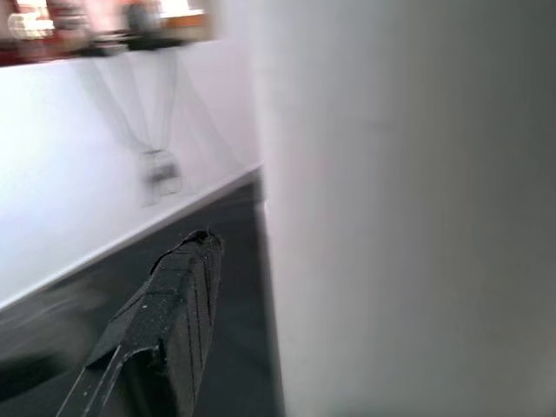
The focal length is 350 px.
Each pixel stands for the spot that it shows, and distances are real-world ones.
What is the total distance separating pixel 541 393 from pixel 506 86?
5.7cm

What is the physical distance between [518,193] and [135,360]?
0.068 metres

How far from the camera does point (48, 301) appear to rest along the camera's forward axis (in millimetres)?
337

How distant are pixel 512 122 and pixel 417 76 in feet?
0.050

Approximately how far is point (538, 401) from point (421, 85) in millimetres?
59

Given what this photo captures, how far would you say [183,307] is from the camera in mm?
70

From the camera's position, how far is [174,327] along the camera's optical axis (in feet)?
0.216

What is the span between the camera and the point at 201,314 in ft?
0.253

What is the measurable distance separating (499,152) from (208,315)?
66 mm

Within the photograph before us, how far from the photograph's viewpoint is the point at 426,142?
55 millimetres

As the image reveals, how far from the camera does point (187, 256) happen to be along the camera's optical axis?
84mm

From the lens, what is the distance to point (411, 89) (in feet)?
0.178

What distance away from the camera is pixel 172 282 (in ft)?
0.242

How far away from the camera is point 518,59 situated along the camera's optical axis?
6.6 centimetres

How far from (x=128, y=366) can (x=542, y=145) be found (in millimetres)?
74

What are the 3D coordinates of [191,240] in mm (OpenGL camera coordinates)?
(-28, -11, -111)

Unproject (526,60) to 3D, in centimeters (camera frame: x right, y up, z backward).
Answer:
(4.7, 2.7, -6.6)

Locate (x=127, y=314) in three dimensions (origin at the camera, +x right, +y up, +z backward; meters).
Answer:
(-0.030, -0.022, -0.068)
